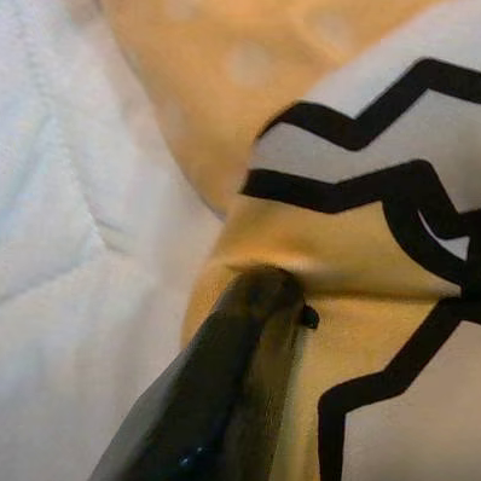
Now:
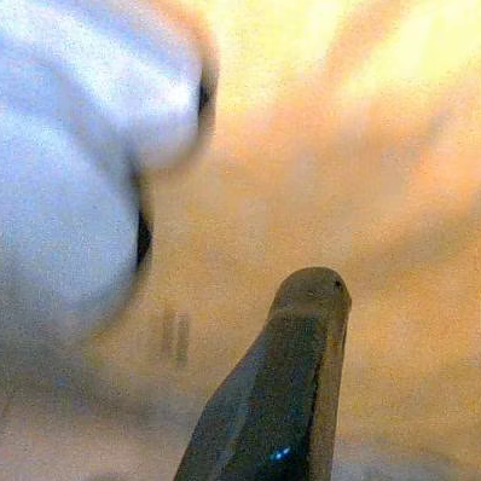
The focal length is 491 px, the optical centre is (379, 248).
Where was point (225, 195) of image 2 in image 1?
out of view
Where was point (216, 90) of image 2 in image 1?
out of view
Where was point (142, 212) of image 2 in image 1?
out of view
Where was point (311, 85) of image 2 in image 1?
out of view
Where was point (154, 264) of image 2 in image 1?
out of view
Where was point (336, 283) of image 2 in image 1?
on the gripper
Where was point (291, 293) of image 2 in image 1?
on the gripper
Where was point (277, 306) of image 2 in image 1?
on the gripper
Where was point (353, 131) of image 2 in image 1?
out of view
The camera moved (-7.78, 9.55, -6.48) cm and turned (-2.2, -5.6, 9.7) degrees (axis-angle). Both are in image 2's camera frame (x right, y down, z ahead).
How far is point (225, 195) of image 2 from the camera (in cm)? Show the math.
Same point in image 1: out of view, so can't triangulate
Estimated depth ≈ 19.0 cm
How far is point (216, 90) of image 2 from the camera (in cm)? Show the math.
Same point in image 1: out of view, so can't triangulate
Estimated depth ≈ 18.1 cm
